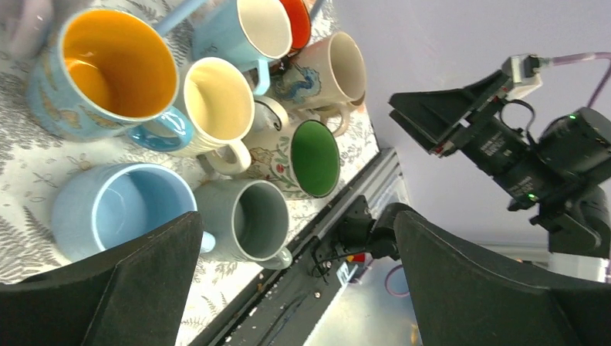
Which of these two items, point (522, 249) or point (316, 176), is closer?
point (316, 176)

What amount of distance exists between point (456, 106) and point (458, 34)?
36.6cm

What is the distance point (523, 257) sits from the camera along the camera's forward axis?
2.571 ft

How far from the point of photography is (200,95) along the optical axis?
404 mm

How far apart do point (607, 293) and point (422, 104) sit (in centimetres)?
36.6

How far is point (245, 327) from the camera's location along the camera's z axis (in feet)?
1.47

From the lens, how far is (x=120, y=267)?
8.2 cm

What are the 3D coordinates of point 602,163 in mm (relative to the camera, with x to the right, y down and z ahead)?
(304, -10, 336)

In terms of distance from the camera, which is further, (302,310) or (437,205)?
(437,205)

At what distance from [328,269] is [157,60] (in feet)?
1.45

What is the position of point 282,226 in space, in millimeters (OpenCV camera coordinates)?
(-28, 66, 412)

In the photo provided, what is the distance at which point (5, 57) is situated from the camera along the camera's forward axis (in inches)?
11.08

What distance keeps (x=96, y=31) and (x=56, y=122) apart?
3.18 inches

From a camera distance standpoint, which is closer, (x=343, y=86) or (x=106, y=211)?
(x=106, y=211)

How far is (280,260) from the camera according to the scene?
0.41m

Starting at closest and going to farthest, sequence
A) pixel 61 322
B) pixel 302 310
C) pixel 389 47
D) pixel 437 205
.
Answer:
1. pixel 61 322
2. pixel 302 310
3. pixel 389 47
4. pixel 437 205

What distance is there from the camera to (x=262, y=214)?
0.43 metres

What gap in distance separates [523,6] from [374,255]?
50.6cm

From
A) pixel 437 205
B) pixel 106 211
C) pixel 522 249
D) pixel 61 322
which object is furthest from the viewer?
pixel 437 205

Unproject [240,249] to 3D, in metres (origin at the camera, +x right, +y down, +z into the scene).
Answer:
(-0.068, 0.080, 0.347)

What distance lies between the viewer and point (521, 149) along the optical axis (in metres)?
0.38

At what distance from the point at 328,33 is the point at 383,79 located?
0.18 m

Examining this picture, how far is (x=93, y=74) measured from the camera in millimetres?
320
